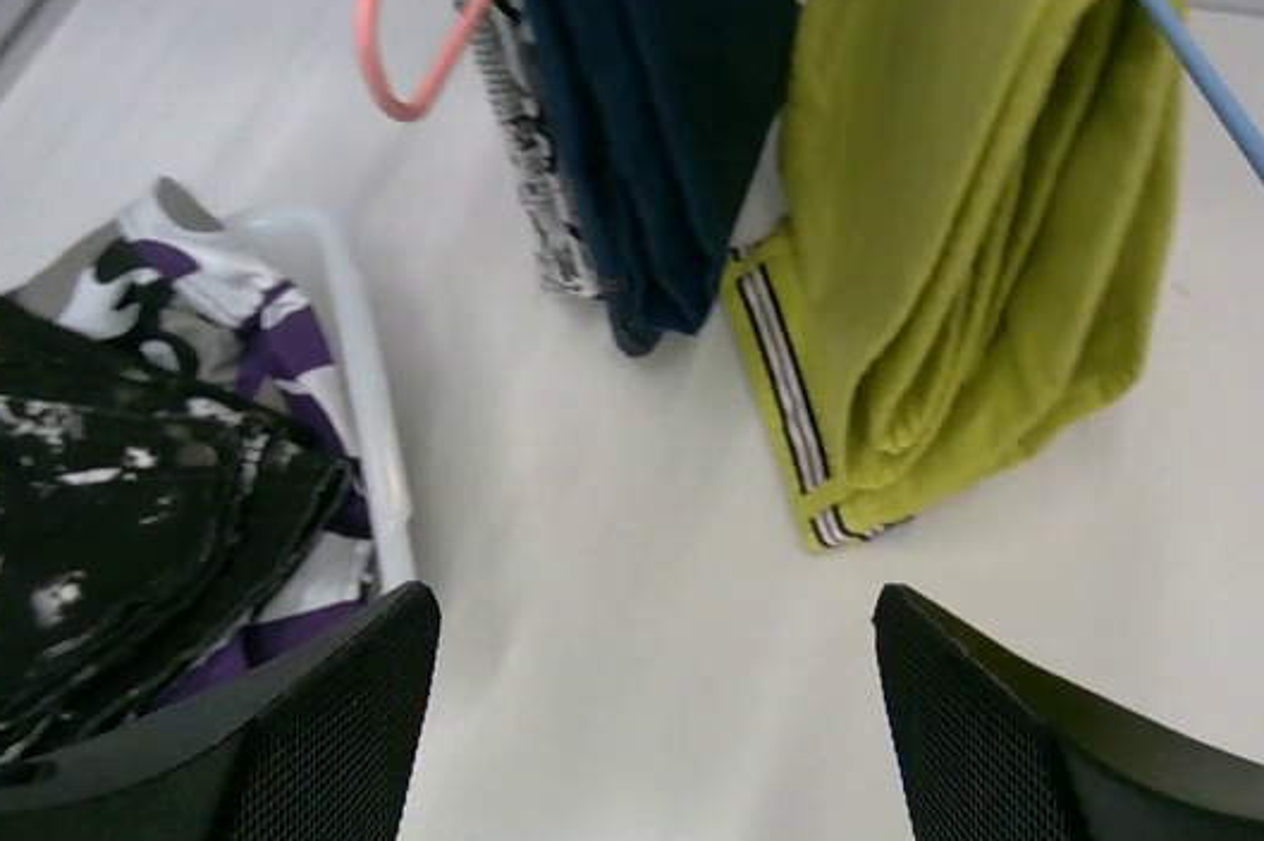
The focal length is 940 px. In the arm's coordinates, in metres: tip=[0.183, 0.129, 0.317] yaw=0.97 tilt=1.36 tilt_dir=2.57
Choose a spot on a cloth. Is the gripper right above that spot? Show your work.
Cloth: at (949, 299)
Spot straight below the gripper: (762, 831)
Offset right in the image ≈ 0.078 m
Offset up in the image ≈ 0.137 m
Image right, in the arm's axes = (cos(yaw), sin(yaw)) = (cos(0.97), sin(0.97)) = (0.565, 0.825)
Image up, in the arm's axes = (-sin(yaw), cos(yaw)) = (-0.825, 0.565)
Move = offset right × image right + offset up × image up = 0.078 × (0.565, 0.825) + 0.137 × (-0.825, 0.565) = (-0.069, 0.142) m
New position = tip + move = (0.183, 0.129) + (-0.069, 0.142) = (0.114, 0.271) m
Distance to move = √((-0.069)² + 0.142²) = 0.158 m
Lined up (within 0.02 m)? 0.158 ≥ 0.02, so no
